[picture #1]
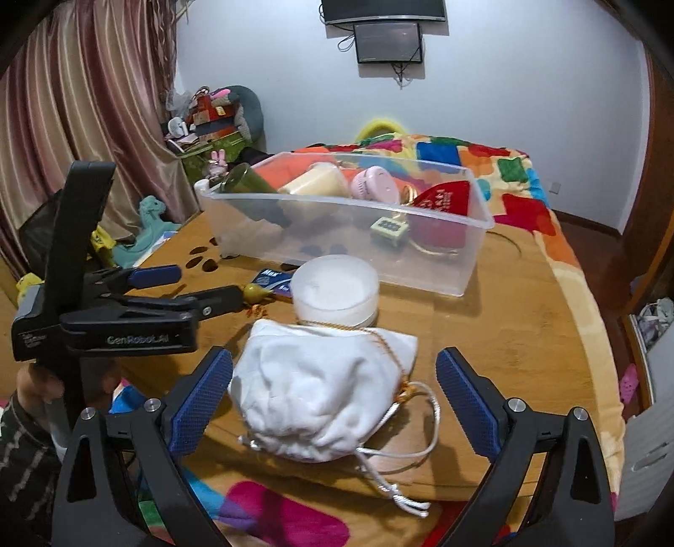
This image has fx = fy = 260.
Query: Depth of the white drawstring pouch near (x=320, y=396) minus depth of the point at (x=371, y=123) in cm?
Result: -140.9 centimetres.
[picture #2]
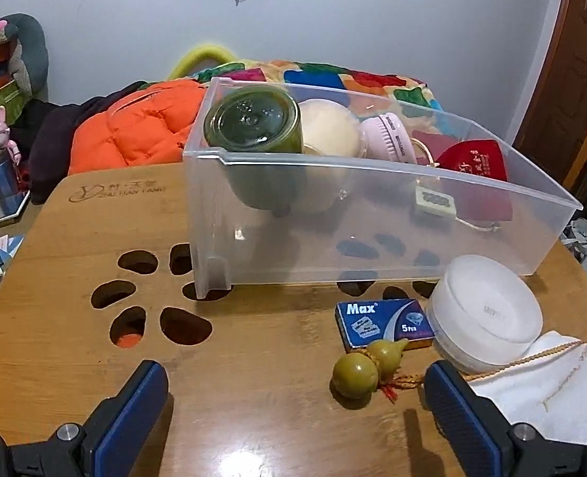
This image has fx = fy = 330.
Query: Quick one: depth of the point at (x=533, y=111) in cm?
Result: 175.1 centimetres.
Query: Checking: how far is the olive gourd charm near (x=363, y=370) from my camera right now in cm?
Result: 11.9 centimetres.
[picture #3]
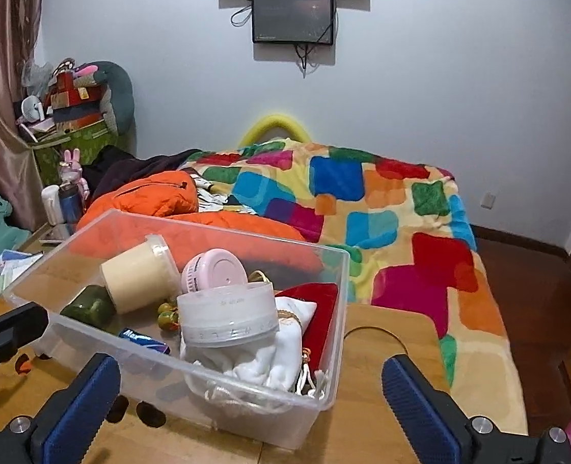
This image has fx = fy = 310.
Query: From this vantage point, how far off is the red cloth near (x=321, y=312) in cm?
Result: 23.5 centimetres.
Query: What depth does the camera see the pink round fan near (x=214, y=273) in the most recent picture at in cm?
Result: 26.1 centimetres.
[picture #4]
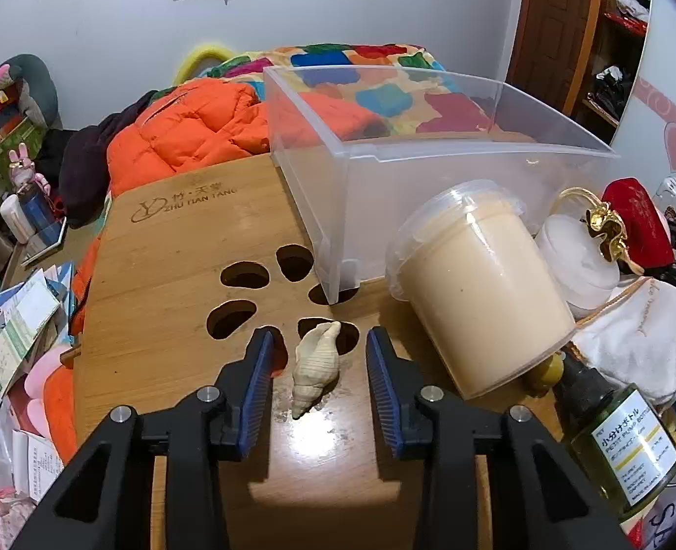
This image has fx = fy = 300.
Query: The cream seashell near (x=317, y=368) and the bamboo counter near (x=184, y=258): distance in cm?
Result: 10.8 centimetres.
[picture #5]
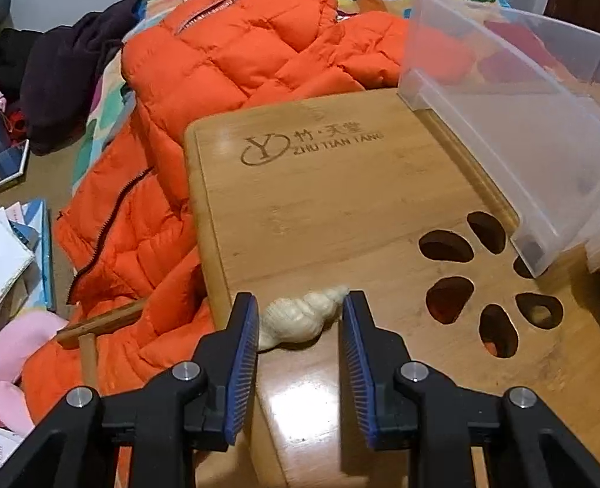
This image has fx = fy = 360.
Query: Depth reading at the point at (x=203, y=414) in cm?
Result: 7.0 centimetres.
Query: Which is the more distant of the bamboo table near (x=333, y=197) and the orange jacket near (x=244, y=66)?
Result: The orange jacket.
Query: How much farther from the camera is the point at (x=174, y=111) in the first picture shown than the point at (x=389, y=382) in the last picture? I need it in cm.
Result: 141.3 centimetres.
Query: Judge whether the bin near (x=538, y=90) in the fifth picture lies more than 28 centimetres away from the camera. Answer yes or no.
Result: No.
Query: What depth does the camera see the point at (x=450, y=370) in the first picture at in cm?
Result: 9.3 centimetres.
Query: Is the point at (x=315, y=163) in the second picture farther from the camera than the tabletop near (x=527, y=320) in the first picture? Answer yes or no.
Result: No.
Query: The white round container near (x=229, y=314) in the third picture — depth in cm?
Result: 17.7 centimetres.
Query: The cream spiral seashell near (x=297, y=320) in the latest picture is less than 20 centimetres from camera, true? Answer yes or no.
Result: Yes.
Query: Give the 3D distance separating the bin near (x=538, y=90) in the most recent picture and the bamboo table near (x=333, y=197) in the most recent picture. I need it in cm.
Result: 11.1 centimetres.
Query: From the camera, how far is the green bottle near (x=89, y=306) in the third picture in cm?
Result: 21.8 centimetres.
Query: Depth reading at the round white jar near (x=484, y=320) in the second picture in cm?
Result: 12.9 centimetres.
